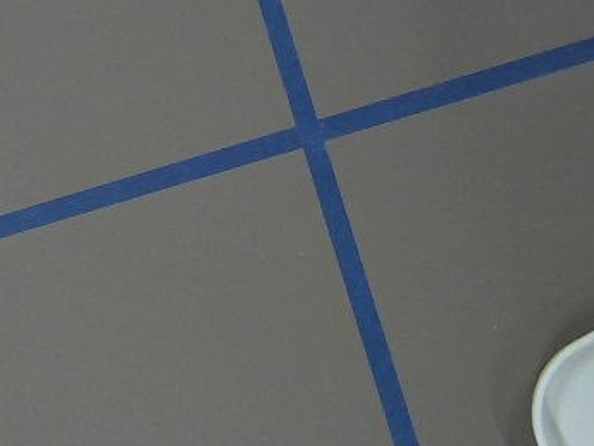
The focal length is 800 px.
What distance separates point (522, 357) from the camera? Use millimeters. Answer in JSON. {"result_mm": 346}
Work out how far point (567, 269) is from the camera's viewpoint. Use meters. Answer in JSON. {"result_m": 0.347}
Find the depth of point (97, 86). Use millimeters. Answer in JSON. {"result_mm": 350}
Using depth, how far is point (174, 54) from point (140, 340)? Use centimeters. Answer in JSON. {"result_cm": 12.7}
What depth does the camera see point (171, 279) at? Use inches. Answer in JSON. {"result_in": 13.7}
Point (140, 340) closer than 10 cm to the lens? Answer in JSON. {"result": false}
